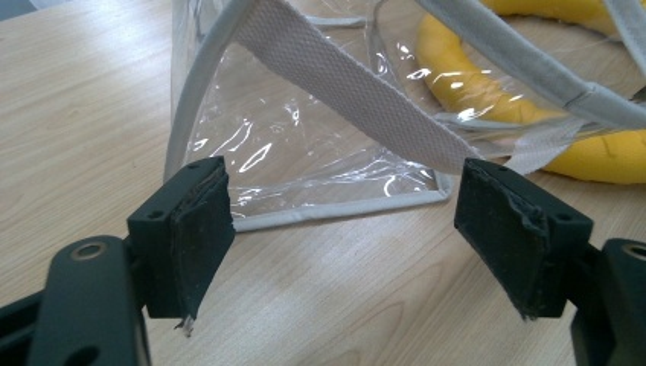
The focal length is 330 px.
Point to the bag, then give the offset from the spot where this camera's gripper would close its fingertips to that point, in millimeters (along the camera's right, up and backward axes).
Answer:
(305, 153), offset (-19, 20, -161)

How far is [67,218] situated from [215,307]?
0.129 metres

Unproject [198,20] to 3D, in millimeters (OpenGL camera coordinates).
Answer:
(-124, 163, -329)

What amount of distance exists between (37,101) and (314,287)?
0.302 meters

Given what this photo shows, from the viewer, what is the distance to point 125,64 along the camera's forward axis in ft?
1.081

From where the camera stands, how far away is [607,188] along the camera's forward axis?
10.30 inches

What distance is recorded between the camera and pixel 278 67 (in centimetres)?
12.8

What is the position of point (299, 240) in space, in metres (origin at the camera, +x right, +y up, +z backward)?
(-0.016, -0.039, -0.227)

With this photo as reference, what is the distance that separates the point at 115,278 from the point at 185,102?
94 millimetres

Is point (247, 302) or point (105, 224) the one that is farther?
point (105, 224)

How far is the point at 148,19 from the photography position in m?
0.376

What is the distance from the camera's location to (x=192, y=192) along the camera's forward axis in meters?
0.087

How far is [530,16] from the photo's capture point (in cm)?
39.8

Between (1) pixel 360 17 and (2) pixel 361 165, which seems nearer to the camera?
(2) pixel 361 165

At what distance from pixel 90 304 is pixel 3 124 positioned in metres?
0.327

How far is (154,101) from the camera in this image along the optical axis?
11.85 inches

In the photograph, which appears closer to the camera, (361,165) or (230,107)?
(361,165)

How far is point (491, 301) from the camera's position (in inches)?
8.14
